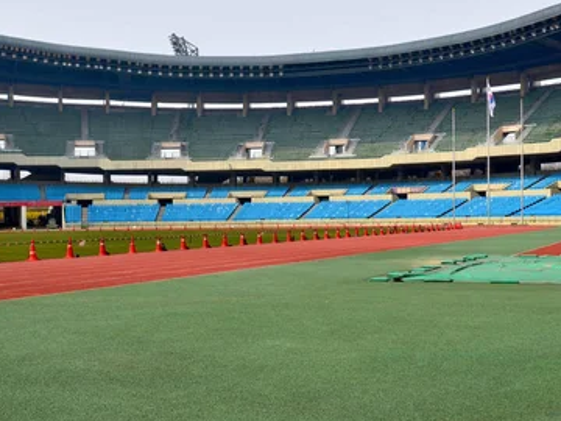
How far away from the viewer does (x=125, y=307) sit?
8198 millimetres

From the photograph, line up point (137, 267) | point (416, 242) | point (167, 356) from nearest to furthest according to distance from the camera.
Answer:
point (167, 356)
point (137, 267)
point (416, 242)

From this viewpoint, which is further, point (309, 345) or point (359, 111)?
point (359, 111)

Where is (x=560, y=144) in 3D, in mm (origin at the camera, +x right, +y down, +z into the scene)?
(25383, -5976, 58905)

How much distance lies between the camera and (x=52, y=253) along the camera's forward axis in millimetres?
23179

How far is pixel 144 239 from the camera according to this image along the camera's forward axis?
35743 mm

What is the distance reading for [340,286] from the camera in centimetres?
1046

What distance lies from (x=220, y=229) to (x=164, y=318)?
48.9 metres

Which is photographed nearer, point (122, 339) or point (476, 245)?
point (122, 339)

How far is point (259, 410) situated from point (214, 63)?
7250cm

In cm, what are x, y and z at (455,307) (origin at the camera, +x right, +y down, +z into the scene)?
(209, 117, 762)

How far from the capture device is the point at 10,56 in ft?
218

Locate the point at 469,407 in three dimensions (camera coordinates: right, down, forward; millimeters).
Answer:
(1071, 1119, 3586)

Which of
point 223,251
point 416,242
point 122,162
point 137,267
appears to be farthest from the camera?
point 122,162

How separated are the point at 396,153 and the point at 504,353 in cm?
6465

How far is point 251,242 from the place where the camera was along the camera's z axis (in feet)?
101

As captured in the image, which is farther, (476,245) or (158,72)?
(158,72)

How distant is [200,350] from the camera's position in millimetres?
5348

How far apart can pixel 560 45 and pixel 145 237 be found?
4523 cm

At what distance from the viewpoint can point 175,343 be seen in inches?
223

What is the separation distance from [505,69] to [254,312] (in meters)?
69.9

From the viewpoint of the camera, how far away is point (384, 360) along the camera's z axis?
4834 mm

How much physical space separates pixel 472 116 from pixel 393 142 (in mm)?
8876
